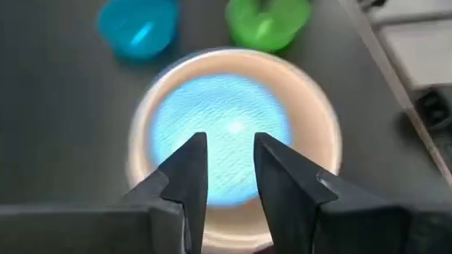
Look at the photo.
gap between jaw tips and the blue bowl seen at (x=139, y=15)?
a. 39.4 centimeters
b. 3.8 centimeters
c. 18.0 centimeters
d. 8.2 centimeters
a. 39.4 centimeters
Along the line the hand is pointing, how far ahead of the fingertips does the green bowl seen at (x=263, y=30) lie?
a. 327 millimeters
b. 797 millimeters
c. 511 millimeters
a. 327 millimeters
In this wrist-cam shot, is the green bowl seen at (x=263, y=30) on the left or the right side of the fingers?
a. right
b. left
a. right
